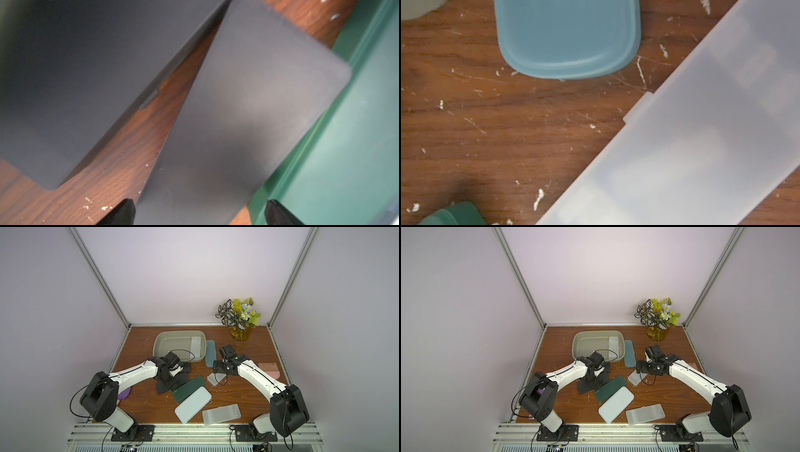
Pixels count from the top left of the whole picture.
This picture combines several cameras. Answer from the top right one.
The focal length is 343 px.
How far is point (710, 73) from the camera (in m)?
0.16
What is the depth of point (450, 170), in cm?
21.3
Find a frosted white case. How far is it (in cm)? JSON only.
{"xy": [711, 142], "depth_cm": 16.4}
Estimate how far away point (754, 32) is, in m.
0.16
